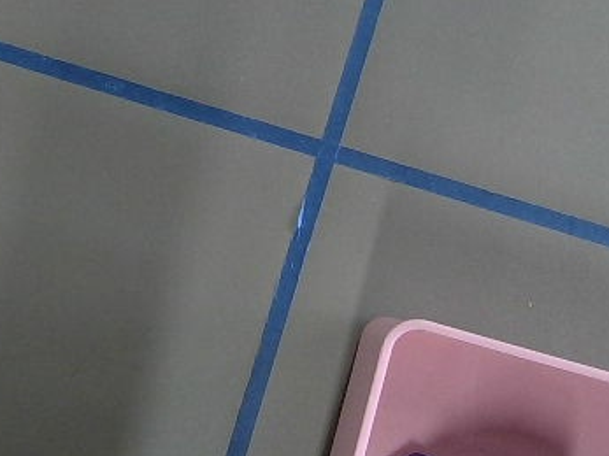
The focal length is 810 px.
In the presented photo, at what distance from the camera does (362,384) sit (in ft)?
1.222

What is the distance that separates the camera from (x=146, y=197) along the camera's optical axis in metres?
0.427

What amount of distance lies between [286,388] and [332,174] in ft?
0.376

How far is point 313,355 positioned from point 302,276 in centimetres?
4.1

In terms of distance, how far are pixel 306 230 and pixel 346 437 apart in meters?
0.109

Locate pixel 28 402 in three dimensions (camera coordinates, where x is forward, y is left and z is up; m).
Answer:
(0.421, 0.142, -0.090)

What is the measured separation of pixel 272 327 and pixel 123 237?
92mm

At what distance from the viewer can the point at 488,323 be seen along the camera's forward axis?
44.3 centimetres

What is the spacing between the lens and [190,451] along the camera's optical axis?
430mm

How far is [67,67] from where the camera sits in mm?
423

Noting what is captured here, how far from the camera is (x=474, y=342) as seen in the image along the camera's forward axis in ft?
1.109

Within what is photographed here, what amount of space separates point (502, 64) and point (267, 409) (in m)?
0.224

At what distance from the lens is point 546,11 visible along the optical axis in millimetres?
445

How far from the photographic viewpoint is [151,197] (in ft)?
1.401

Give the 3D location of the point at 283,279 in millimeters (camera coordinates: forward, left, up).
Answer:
(433, 11, -27)

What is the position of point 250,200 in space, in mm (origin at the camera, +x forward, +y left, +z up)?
(432, 29, 15)

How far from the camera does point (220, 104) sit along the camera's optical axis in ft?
1.412

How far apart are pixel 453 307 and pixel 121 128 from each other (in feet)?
0.657
